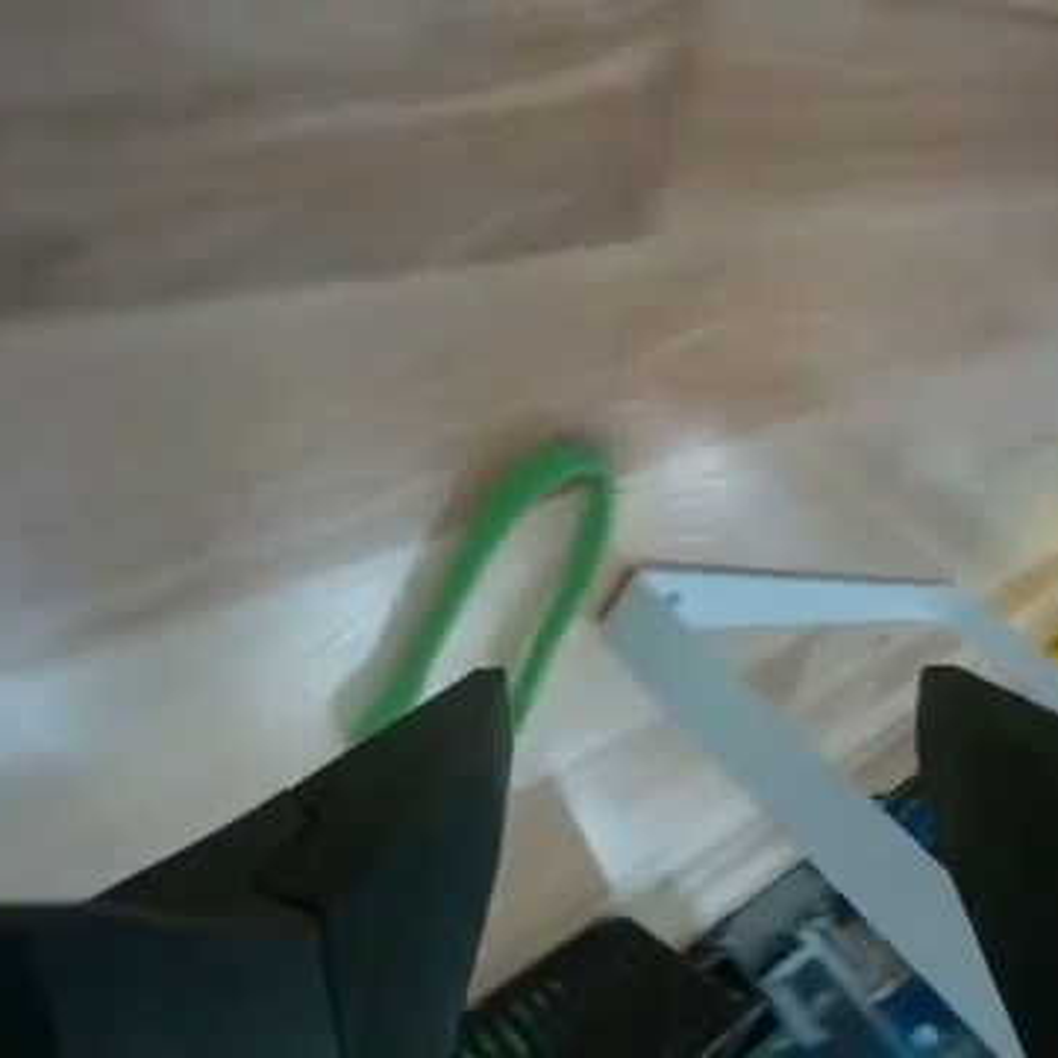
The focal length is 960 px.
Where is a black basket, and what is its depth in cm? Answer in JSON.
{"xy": [609, 1000], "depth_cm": 29.4}
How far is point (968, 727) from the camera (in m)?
0.093
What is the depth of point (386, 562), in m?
0.137
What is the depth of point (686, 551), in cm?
19.4
